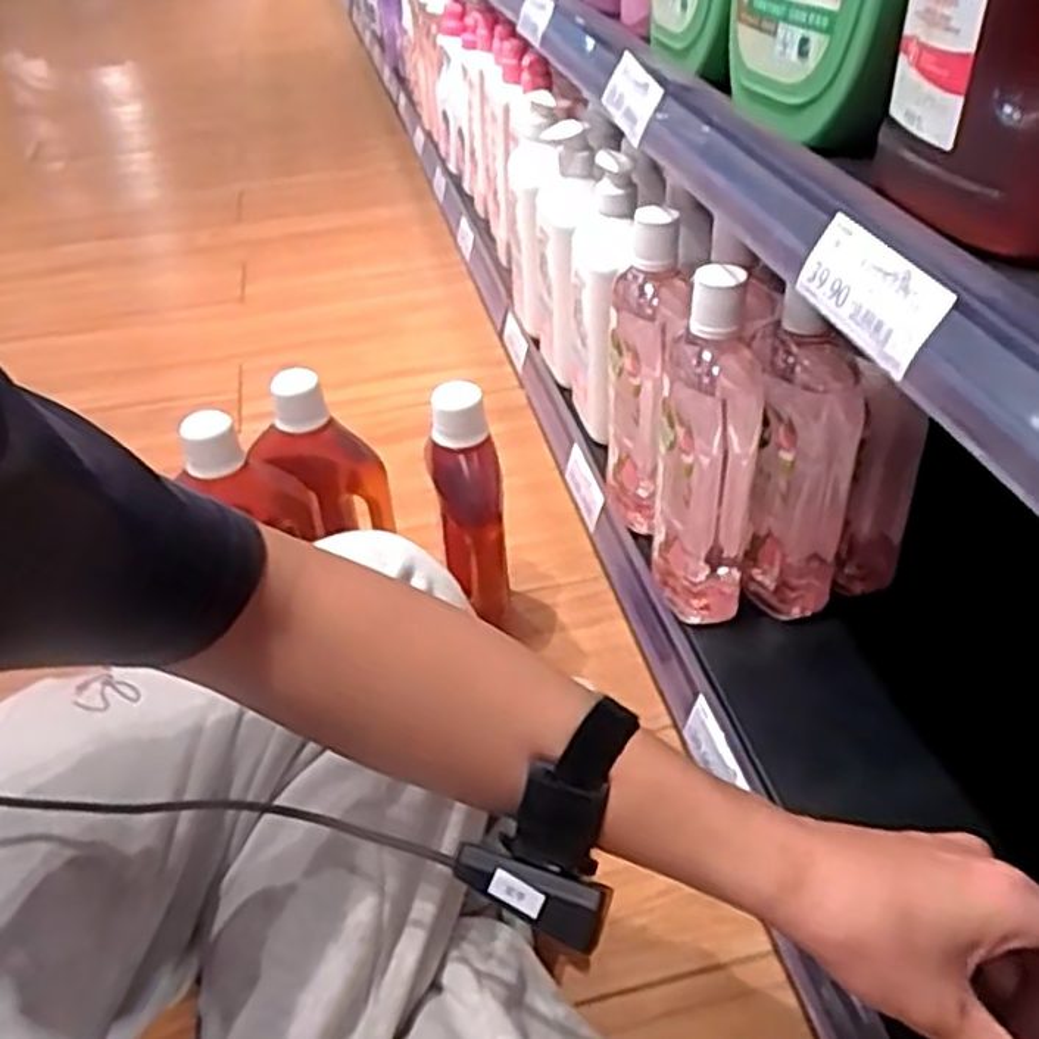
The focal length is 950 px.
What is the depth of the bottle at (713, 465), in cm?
66.2
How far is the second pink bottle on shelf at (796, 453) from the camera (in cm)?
67.5
